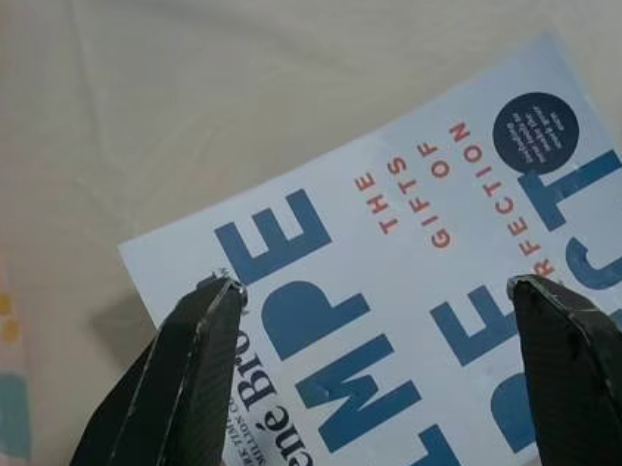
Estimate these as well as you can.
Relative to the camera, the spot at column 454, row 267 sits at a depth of 24.5 cm.
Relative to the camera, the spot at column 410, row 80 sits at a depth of 34.7 cm.
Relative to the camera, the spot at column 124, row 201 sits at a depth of 31.8 cm.
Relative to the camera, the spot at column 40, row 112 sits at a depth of 35.6 cm.
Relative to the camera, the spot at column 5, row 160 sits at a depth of 33.6 cm.
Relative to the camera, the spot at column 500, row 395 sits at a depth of 23.4 cm.
